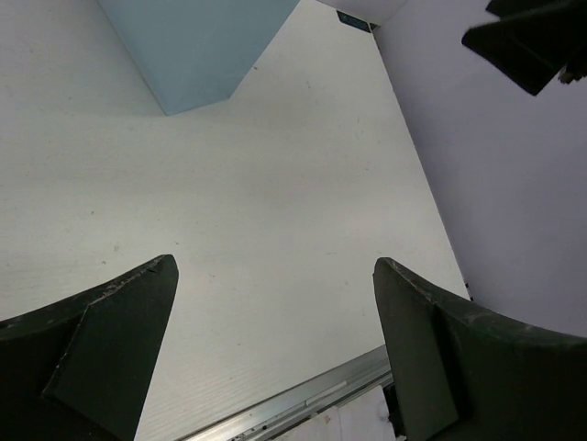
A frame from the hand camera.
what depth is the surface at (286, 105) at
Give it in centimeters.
Roughly 60.9 cm from the viewpoint.
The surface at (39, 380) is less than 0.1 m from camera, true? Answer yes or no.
Yes
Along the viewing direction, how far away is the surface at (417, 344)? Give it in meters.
Looks like 0.099 m.
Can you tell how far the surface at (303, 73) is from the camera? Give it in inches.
About 26.1 in.
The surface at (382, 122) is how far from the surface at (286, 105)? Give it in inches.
Just about 10.1 in.
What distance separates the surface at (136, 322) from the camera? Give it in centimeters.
Around 11.1 cm.
